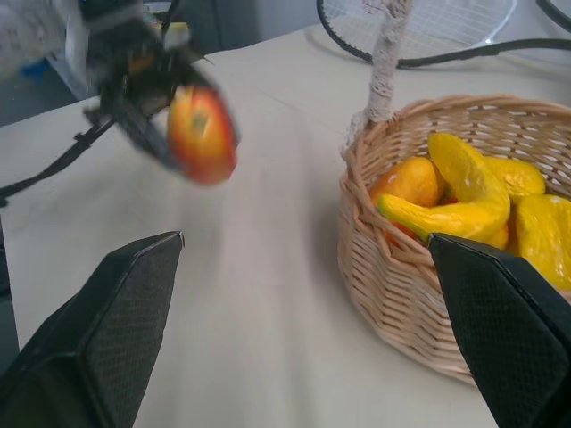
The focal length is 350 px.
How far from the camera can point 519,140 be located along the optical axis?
0.291 m

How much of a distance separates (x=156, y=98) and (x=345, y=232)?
153mm

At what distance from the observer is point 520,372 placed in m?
0.063

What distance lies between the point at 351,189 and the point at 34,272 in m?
0.306

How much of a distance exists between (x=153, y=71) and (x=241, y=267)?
168 mm

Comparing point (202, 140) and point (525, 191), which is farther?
point (525, 191)

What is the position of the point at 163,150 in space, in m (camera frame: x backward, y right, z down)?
(-0.185, -0.061, -0.032)

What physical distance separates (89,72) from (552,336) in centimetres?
24.3

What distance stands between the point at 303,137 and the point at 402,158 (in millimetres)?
169

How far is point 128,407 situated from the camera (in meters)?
0.066

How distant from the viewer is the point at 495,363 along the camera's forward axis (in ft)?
0.229

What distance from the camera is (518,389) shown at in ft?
0.208

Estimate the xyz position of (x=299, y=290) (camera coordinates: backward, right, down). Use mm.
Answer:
(-285, 15, 63)

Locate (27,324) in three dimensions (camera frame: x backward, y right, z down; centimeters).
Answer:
(-29.4, -21.3, 9.5)

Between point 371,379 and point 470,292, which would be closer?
point 470,292

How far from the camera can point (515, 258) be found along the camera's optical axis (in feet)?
0.241

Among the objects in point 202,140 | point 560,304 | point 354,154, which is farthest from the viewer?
point 354,154

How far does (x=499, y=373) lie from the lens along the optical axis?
0.225ft

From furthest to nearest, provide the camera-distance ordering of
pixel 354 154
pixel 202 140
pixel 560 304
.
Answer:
pixel 354 154
pixel 202 140
pixel 560 304

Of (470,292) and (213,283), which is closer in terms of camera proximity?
(470,292)

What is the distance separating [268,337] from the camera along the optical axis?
25.9 centimetres

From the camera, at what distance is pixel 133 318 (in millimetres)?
69

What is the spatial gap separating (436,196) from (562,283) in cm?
10.4
